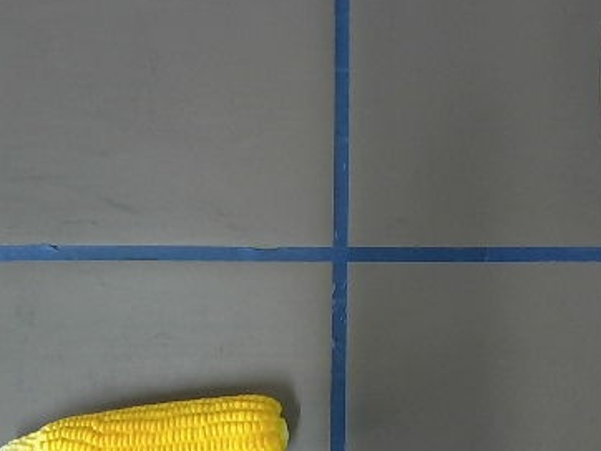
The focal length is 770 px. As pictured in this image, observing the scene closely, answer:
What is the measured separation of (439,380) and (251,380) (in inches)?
4.94

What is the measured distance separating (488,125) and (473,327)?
135 mm

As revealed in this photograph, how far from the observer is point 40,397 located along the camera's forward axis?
51.4 cm

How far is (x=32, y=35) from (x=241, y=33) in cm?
13.6

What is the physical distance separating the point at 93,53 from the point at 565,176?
0.319m

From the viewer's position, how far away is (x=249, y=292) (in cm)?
51.0

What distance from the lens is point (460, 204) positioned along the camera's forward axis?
506 mm

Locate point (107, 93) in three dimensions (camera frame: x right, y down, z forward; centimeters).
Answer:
(-12.6, -8.6, 50.8)

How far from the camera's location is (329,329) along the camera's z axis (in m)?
0.509

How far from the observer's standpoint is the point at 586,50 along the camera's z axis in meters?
0.503

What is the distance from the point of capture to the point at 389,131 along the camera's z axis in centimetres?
50.6

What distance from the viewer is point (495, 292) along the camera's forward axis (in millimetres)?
507

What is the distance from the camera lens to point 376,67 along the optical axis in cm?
50.5

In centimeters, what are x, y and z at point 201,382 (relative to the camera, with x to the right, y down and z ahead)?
(-6.6, 10.5, 51.2)

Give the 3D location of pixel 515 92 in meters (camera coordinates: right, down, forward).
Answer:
(0.141, -0.088, 0.504)

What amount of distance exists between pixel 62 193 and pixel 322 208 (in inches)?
6.74

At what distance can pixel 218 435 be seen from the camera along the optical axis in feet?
1.532

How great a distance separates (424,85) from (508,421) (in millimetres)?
232
